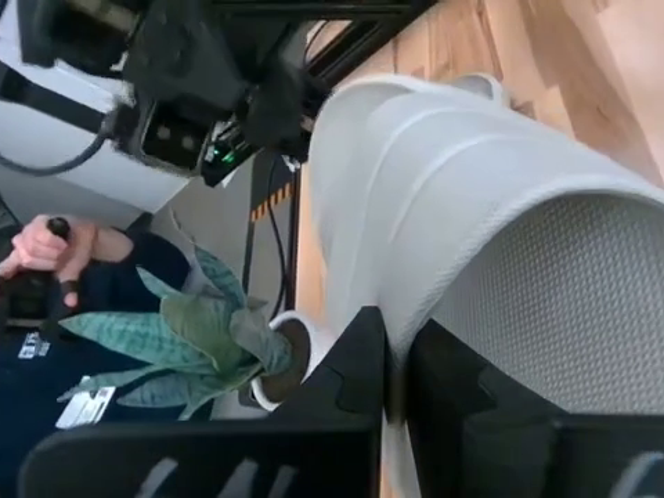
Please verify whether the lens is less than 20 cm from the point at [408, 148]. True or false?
true

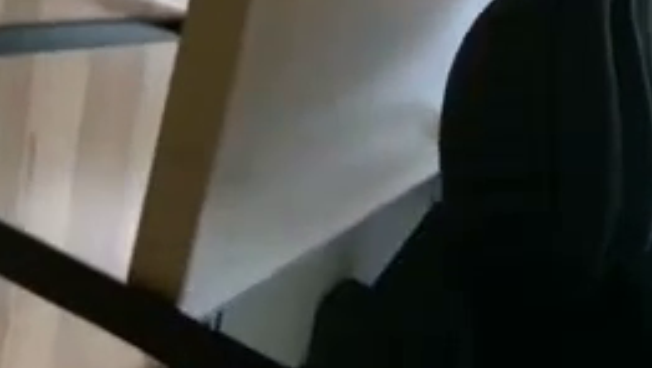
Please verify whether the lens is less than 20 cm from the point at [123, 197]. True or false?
false

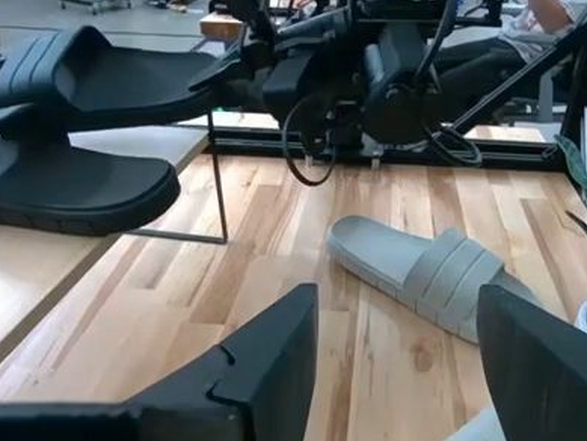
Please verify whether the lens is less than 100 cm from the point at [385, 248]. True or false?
true

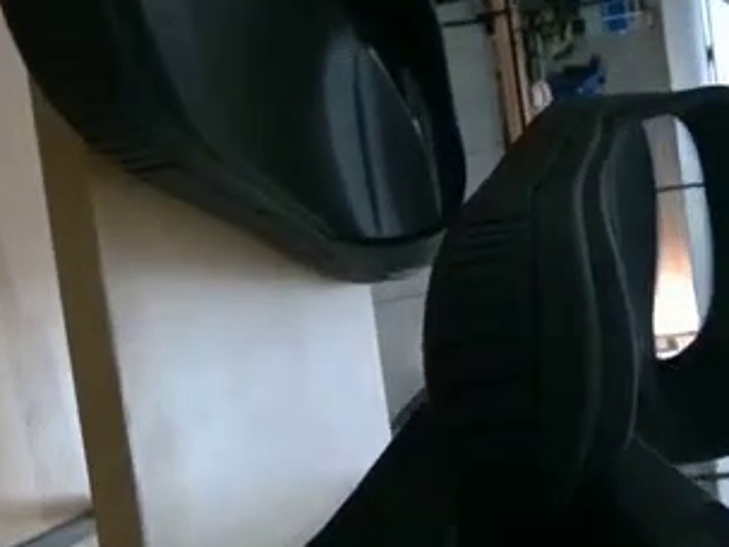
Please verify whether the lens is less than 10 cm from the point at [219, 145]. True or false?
false

